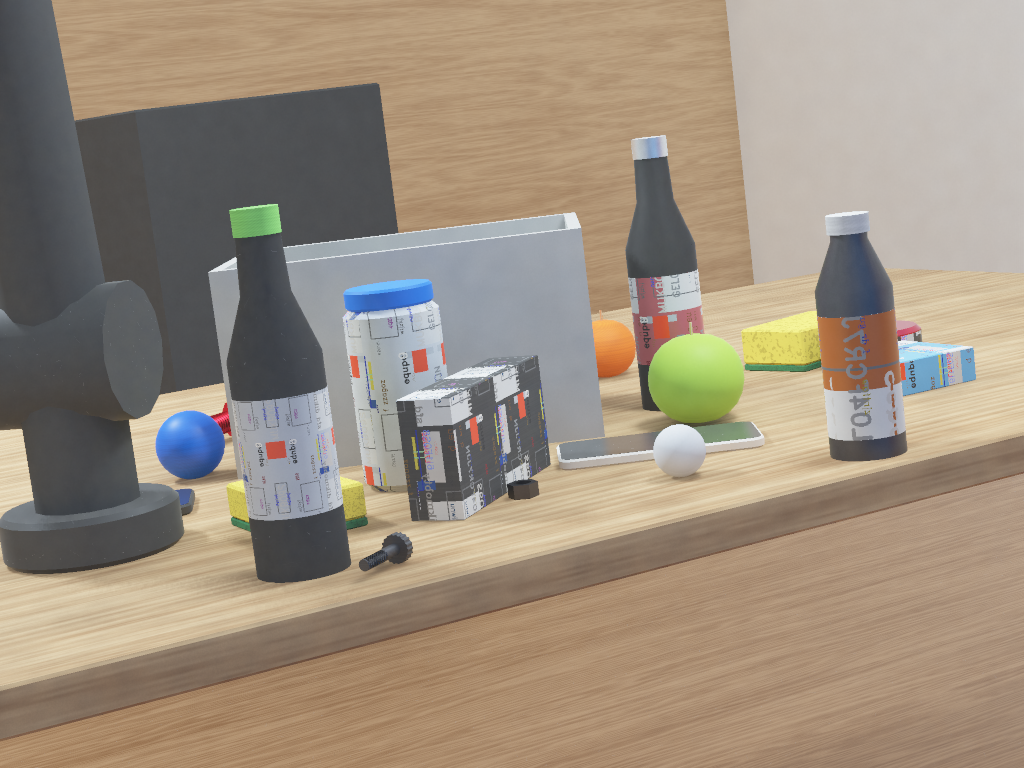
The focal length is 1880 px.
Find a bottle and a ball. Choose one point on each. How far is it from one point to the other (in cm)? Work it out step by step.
Bottle: at (659, 261), depth ≈ 158.5 cm
Ball: at (190, 444), depth ≈ 152.6 cm
Gap in the image plane ≈ 41.4 cm
Depth gap = 158.5 − 152.6 = 5.9 cm
Straight-line distance = √(gap in the image plane² + depth gap²) = √(41.4² + 5.9²) = 41.8 cm
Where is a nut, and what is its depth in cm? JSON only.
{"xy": [523, 489], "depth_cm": 132.3}
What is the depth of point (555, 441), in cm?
152.4
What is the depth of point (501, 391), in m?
1.352
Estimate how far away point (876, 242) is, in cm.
592.3
